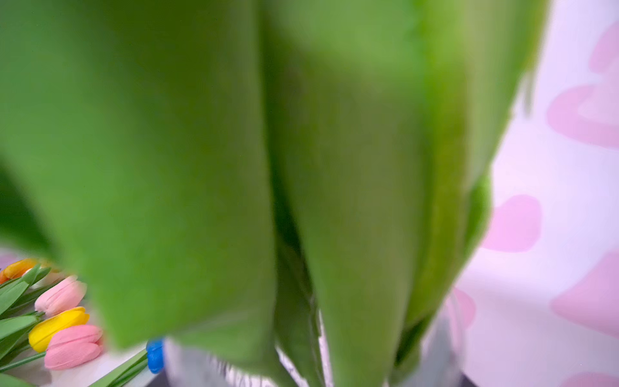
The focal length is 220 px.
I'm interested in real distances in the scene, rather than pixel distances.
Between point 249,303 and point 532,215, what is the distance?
14.2cm

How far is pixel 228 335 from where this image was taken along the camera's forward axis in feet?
0.159

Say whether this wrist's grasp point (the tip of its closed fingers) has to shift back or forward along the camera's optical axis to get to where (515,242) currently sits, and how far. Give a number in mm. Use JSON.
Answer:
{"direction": "forward", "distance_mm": 22}

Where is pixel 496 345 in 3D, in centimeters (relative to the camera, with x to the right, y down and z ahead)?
(11.6, 8.7, 13.3)

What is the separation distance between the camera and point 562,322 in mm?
113

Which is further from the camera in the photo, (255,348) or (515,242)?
(515,242)

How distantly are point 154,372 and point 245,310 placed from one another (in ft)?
0.872

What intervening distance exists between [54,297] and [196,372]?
1.049ft

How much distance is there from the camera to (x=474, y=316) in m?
0.136

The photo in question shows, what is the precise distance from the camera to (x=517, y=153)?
4.23 inches

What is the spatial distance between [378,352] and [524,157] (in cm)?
11.8

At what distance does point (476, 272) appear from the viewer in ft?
0.426

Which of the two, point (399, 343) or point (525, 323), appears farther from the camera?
point (525, 323)

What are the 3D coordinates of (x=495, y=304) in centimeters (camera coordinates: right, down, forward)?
(11.1, 6.1, 12.8)

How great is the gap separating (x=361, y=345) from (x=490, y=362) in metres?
0.152

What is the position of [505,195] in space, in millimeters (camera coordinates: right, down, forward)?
(104, 1, 114)

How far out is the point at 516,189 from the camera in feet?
0.363

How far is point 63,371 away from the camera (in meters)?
0.223

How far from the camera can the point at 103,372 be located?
0.730 ft

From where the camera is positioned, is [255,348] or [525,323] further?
[525,323]

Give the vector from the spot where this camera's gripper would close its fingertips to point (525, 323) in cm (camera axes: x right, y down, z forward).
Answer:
(12.4, 1.8, 2.8)

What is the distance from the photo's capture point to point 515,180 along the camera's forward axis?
0.362 feet

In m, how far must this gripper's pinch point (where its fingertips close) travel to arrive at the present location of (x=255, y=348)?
0.046
